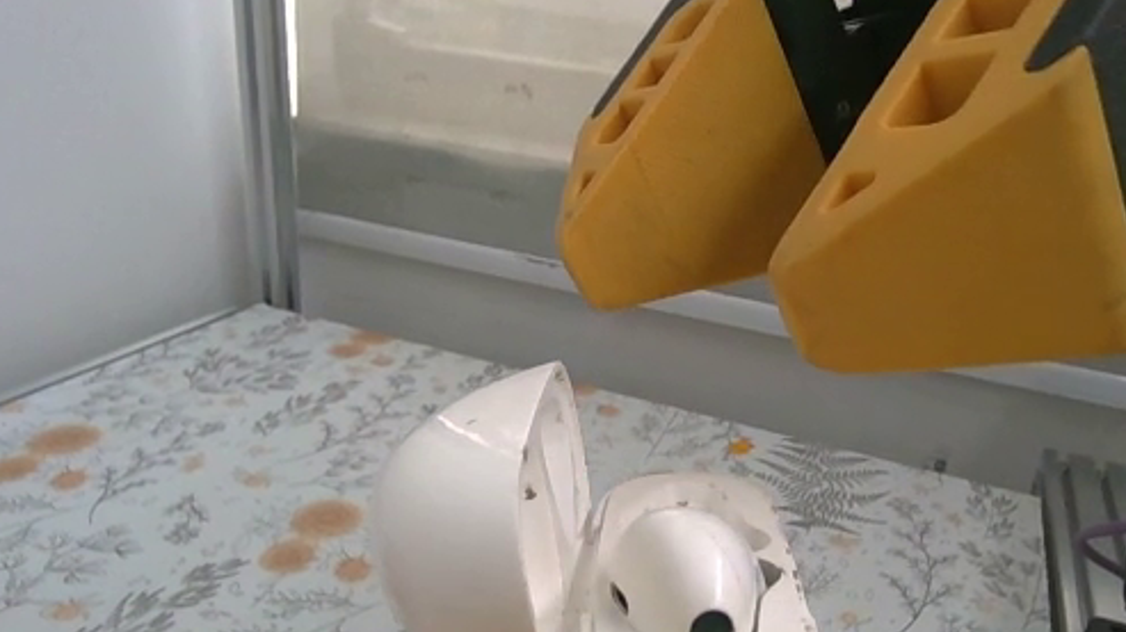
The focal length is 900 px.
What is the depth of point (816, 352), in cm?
10.3
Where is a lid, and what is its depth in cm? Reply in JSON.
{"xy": [480, 503], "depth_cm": 7.1}
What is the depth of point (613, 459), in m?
0.649
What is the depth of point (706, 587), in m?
0.070
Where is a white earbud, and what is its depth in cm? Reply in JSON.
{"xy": [684, 578], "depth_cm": 7.1}
